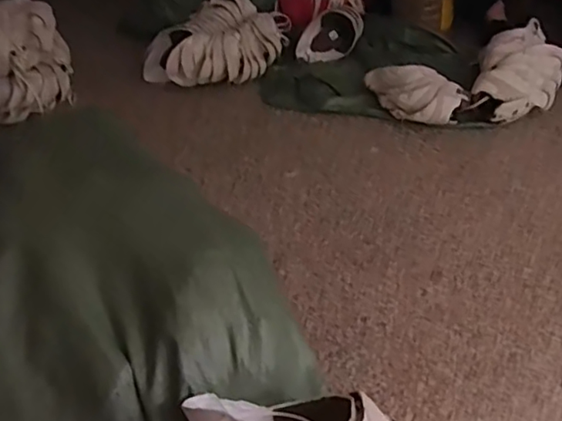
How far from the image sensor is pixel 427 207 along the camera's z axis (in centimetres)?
125.9

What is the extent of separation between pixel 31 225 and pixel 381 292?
61.0 centimetres

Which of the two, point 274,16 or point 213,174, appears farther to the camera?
point 274,16

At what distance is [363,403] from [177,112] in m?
1.115

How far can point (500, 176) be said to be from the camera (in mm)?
1329

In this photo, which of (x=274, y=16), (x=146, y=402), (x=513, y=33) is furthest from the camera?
(x=274, y=16)

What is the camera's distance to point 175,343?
28.94 inches

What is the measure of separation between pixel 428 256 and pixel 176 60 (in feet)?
2.867

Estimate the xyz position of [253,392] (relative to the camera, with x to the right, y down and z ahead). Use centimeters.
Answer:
(-3.7, 24.0, 77.2)

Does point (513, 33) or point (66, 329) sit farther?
point (513, 33)

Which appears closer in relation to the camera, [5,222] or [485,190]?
[5,222]

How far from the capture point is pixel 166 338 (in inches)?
28.94

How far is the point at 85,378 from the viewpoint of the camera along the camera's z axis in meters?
0.708

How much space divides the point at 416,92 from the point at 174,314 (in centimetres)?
92.8

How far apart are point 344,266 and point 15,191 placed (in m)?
0.604

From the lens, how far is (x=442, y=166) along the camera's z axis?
136.3 centimetres

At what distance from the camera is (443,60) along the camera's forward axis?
5.635 ft

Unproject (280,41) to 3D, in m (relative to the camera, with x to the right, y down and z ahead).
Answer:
(-0.002, -0.517, 1.776)

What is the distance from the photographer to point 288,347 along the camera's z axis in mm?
852

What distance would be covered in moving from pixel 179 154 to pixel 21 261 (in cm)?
72.1

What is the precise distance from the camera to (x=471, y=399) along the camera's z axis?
89.6cm

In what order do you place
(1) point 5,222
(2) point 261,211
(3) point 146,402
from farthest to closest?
(2) point 261,211 → (1) point 5,222 → (3) point 146,402

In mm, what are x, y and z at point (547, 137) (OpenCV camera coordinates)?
(667, -182, 1443)
